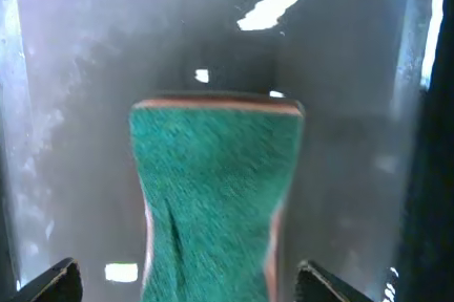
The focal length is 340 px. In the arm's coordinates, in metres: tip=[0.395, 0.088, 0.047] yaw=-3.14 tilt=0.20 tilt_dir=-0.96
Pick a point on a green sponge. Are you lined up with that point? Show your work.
Green sponge: at (211, 196)
Spot straight below the gripper: (194, 236)
Offset right in the picture ~ 0.006 m
Offset up in the picture ~ 0.015 m
Picture right, in the arm's axes = (cos(yaw), sin(yaw)) = (cos(-3.14), sin(-3.14)) = (-1.000, -0.002)
Picture up, in the arm's axes = (-sin(yaw), cos(yaw)) = (0.002, -1.000)
Move = offset right * picture right + offset up * picture up = 0.006 * (-1.000, -0.002) + 0.015 * (0.002, -1.000) = (-0.006, -0.015) m
Goal = tip + move = (0.395, 0.088) + (-0.006, -0.015) = (0.389, 0.073) m
Length of the move = sqrt((-0.006)**2 + (-0.015)**2) = 0.016 m
Lined up (within 0.02 m)? 0.016 < 0.02, so yes
